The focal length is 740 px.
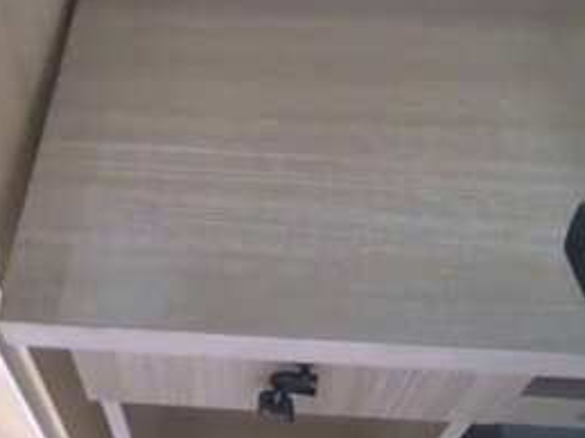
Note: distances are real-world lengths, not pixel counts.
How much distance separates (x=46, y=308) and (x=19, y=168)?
0.11 meters

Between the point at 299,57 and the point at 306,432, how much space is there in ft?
1.93

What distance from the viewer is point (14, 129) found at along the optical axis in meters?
0.46

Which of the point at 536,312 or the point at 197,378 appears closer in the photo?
the point at 536,312

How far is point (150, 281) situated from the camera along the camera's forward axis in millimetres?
413

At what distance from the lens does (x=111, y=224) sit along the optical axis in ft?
1.42

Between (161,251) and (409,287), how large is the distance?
14.2cm

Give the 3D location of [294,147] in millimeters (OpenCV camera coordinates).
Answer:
(0, -44, 483)

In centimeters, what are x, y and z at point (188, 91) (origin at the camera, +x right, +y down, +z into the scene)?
(-7.0, -8.5, 50.4)

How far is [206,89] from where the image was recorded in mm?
507

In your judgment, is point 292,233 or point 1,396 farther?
point 1,396

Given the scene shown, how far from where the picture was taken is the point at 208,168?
46.6 centimetres

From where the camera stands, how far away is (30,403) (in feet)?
1.83

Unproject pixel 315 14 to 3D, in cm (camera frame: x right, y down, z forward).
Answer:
(1.5, -14.8, 56.3)

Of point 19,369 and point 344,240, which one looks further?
point 19,369

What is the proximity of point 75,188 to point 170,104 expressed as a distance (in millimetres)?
90

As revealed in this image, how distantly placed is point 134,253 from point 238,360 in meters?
0.09

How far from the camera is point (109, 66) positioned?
0.51m

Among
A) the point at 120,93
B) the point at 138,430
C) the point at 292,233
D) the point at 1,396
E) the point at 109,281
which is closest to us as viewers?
the point at 109,281

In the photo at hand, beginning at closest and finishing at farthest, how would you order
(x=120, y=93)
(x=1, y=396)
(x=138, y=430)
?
(x=120, y=93), (x=1, y=396), (x=138, y=430)

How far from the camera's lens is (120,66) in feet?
1.67

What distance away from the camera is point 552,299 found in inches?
17.19

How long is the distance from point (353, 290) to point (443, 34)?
23.4 centimetres
